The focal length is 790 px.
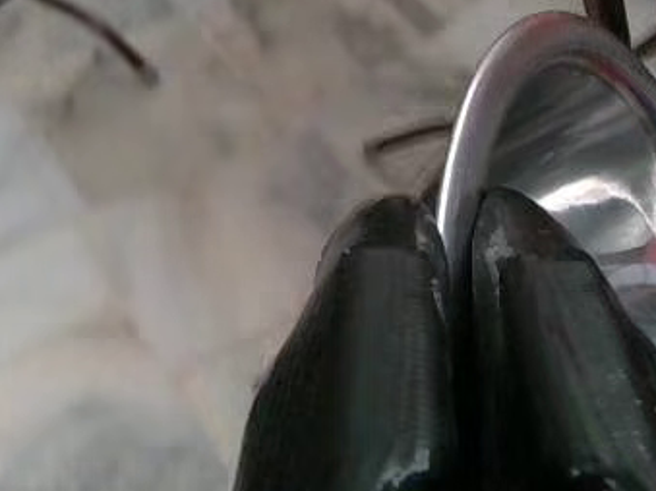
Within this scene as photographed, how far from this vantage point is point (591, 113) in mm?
157

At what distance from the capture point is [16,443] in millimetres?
858

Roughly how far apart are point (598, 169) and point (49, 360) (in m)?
0.844

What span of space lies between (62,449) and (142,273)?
22.8cm

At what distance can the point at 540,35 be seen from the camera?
124 mm

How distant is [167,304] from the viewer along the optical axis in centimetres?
96.7

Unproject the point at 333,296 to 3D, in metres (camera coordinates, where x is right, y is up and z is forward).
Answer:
(0.001, -0.004, 0.072)

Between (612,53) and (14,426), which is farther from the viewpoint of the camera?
(14,426)

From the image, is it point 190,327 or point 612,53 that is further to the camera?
point 190,327

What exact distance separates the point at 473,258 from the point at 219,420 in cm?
82.4

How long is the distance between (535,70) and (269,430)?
8.4 centimetres

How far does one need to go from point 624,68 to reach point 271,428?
12.0 centimetres

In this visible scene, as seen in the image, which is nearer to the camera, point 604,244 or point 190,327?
point 604,244

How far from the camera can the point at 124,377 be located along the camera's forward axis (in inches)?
35.62

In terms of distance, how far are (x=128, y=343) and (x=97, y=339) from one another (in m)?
0.036

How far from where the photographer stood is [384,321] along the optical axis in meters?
0.067

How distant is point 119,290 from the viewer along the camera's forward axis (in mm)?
976

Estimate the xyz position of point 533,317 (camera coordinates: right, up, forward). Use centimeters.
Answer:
(1.8, -0.6, 6.9)

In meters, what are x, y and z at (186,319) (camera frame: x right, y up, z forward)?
(-0.164, -0.085, 0.954)

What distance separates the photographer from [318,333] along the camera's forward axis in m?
0.069

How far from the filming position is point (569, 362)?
0.064 metres
